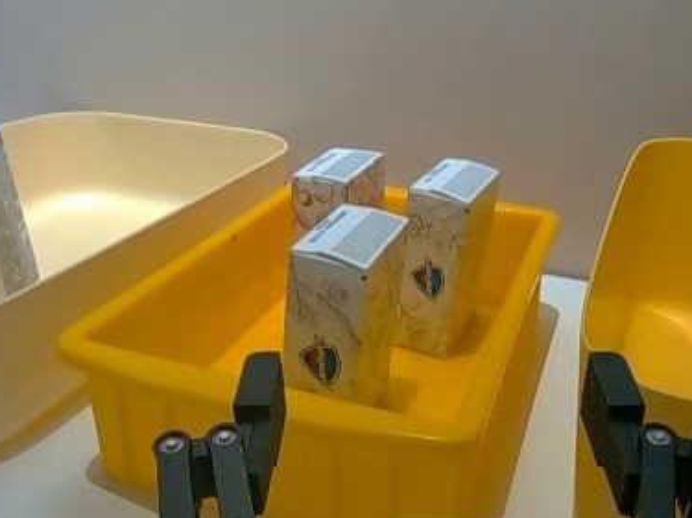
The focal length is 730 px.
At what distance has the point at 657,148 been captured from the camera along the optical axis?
42.2 cm

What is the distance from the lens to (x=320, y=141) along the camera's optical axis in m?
0.57

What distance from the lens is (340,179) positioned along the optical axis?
39.7 centimetres

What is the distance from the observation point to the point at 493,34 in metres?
0.48

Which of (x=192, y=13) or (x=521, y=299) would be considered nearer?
(x=521, y=299)

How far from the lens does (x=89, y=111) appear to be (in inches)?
25.84

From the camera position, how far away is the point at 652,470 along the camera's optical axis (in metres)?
0.14

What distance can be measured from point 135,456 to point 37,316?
0.08 m

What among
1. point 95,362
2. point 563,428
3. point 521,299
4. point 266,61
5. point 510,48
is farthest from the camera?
point 266,61

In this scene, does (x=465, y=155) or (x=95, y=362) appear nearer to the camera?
(x=95, y=362)

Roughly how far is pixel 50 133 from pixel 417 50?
0.33m

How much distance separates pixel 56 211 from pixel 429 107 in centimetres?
33.6

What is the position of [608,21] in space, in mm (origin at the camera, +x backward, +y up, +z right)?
(-447, 152, 168)

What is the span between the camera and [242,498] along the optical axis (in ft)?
0.47

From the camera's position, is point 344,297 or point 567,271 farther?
point 567,271

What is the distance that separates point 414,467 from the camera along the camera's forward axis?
0.835ft

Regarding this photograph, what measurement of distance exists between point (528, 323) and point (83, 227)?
1.265 ft

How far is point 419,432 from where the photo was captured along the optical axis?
0.25 m

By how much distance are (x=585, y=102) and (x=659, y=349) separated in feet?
0.55

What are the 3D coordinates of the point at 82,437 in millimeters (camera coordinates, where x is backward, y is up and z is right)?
(-360, -86, -126)

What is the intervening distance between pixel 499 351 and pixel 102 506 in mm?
182

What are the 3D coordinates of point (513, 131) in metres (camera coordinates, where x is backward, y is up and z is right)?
(-0.501, 0.090, 0.118)

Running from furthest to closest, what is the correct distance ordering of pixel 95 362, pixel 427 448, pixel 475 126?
pixel 475 126
pixel 95 362
pixel 427 448
